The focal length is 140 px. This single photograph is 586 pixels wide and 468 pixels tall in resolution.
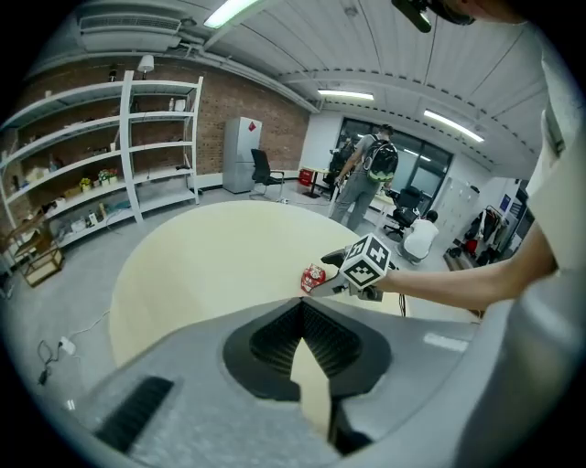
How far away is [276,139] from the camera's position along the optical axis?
11.439 ft

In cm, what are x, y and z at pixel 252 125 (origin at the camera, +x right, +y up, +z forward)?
(-84.7, 202.8, 217.3)

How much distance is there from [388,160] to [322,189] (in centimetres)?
329.9

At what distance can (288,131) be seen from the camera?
12.083 feet

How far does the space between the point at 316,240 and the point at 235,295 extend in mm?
391

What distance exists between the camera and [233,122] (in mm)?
2055

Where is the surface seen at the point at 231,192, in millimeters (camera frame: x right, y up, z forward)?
(-1434, 876, 2791)

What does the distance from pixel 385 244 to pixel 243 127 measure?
3.37m

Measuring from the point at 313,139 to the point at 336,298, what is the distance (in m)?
5.26

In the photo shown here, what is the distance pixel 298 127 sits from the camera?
386.4cm

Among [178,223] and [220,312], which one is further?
[178,223]

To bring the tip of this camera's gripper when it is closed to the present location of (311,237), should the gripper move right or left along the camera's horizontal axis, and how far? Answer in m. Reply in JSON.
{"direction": "right", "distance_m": 0.058}

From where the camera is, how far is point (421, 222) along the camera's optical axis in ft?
5.88

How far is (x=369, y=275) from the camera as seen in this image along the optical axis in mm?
228

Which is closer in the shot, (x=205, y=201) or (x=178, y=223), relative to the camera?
(x=178, y=223)

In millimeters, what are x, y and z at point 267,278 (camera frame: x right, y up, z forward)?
(-84, -133, 385)

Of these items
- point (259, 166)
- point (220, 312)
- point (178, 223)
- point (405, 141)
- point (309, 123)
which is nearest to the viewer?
point (220, 312)

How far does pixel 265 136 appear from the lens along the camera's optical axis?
3186mm

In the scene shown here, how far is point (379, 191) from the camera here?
220.1 cm

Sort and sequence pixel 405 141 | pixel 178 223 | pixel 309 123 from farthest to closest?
pixel 309 123 > pixel 405 141 > pixel 178 223

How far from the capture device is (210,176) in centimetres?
258.1

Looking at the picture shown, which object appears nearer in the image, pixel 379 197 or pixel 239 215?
pixel 239 215

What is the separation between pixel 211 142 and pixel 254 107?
4.258 feet

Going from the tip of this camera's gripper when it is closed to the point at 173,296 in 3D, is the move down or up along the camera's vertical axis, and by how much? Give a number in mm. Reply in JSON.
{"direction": "down", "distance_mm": 105}

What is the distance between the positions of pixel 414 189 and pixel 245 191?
3.68m

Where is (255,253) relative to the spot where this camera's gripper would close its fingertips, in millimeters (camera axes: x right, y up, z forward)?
(-150, -19, 345)

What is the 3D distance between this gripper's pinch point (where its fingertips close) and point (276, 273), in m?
0.31
